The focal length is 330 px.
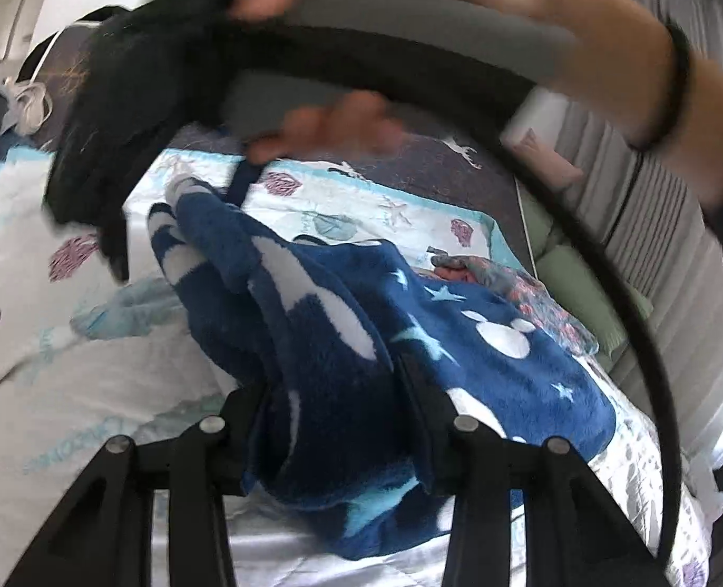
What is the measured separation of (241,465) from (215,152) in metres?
0.85

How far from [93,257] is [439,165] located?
1136mm

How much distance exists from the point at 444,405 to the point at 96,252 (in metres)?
0.48

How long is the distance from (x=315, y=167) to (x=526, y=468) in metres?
0.91

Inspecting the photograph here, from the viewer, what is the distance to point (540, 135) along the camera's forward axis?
1382 millimetres

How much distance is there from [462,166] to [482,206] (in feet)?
0.69

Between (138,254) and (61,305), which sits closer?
(61,305)

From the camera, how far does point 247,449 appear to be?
7.3 cm

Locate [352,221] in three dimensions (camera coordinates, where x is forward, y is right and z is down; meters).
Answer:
(0.793, -0.021, -0.178)

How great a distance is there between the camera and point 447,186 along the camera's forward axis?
3.632ft

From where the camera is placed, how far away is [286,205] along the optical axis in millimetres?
714

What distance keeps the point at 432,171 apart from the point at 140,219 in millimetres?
959

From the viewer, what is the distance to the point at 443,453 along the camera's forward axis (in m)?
0.07

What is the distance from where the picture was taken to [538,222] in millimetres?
1381

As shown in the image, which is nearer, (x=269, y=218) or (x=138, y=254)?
(x=138, y=254)

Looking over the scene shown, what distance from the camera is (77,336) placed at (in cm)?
23.1

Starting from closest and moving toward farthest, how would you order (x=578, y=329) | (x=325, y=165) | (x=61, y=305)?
1. (x=61, y=305)
2. (x=578, y=329)
3. (x=325, y=165)

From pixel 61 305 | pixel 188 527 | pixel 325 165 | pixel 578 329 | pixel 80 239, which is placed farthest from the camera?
pixel 325 165

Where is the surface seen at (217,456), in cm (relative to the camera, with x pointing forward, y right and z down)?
(6.9, -3.6, 4.2)

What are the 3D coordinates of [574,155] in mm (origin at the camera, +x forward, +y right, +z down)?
(1293, 1115, -697)

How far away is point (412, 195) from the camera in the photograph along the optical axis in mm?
989

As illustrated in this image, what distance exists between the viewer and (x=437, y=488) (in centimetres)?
6.9

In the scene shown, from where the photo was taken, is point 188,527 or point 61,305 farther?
point 61,305
